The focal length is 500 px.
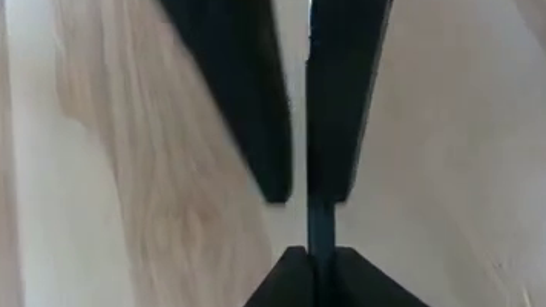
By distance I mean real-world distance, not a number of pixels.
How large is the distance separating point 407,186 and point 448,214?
13mm

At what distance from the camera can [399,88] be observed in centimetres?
14.1

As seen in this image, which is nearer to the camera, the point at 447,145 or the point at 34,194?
the point at 447,145

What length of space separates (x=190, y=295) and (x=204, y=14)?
8.8 centimetres

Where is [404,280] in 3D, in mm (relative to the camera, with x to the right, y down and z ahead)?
(33, 32, 123)

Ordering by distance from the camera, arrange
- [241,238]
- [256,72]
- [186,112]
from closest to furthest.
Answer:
1. [256,72]
2. [241,238]
3. [186,112]

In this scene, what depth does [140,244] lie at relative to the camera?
15.5 cm

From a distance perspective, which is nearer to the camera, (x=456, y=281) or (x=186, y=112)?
(x=456, y=281)

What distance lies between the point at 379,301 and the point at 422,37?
91 millimetres

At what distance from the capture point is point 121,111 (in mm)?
177

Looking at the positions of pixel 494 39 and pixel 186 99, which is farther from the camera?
pixel 186 99

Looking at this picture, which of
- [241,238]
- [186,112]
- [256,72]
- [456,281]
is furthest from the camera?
[186,112]

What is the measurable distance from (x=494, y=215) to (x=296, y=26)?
0.083m

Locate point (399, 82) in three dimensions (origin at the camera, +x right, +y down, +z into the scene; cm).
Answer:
(3.6, -2.0, 14.1)

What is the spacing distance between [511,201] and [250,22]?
0.079 meters

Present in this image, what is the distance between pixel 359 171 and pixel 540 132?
0.046 m

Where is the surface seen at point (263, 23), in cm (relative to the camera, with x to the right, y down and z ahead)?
(-0.2, -2.2, 8.5)

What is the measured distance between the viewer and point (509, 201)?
0.120 m

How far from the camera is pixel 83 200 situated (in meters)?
0.170

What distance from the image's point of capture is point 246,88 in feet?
0.290

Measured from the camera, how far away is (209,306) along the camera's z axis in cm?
14.0

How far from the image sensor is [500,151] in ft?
0.410

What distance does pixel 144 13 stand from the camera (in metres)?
0.188
